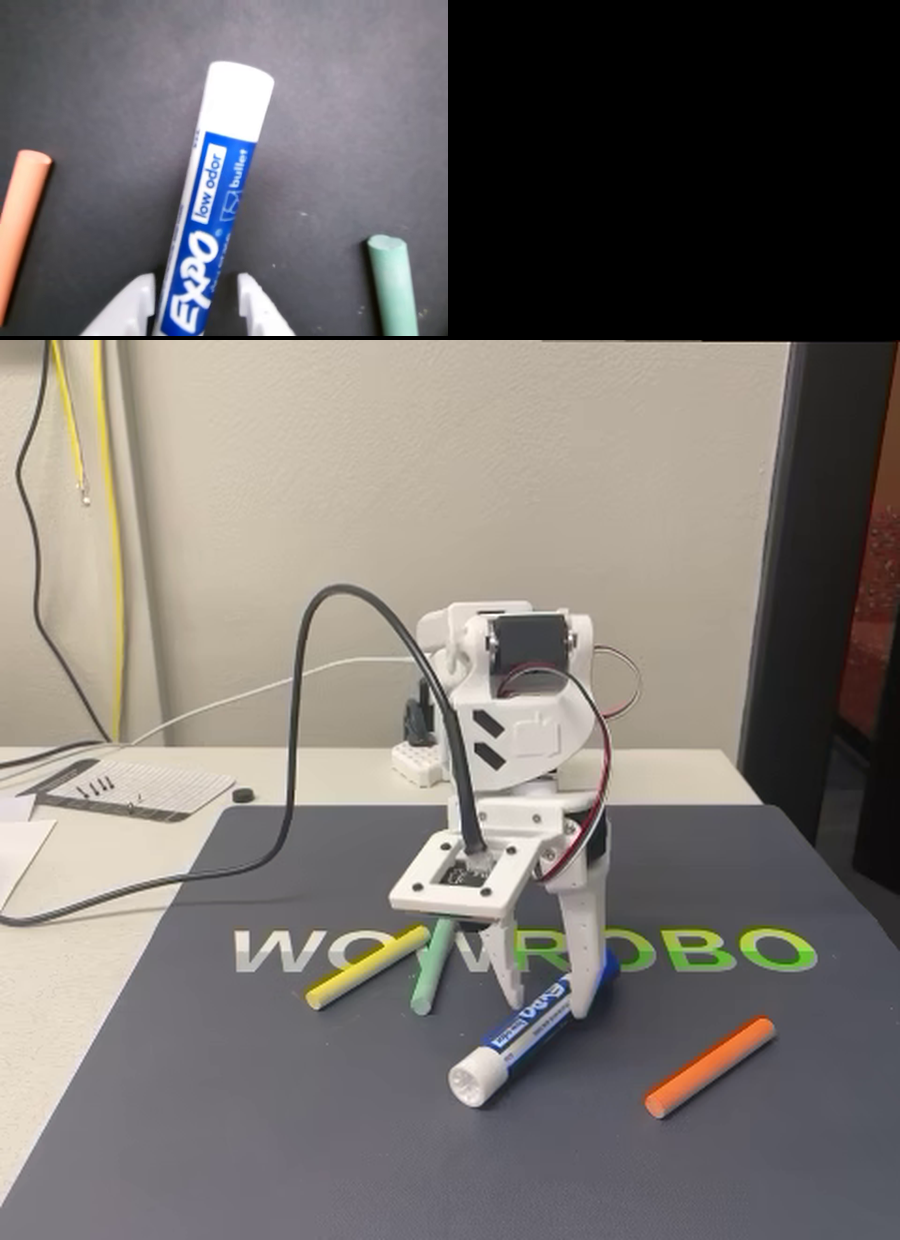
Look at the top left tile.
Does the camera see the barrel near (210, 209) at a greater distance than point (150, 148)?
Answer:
no
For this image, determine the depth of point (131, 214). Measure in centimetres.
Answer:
The depth is 9 cm.
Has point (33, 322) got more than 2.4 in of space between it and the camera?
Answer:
yes
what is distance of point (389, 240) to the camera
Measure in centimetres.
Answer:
Around 7 cm.
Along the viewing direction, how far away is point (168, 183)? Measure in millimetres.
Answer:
I'd say 85 mm.
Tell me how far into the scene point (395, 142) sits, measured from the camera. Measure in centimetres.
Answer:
That's 7 cm.
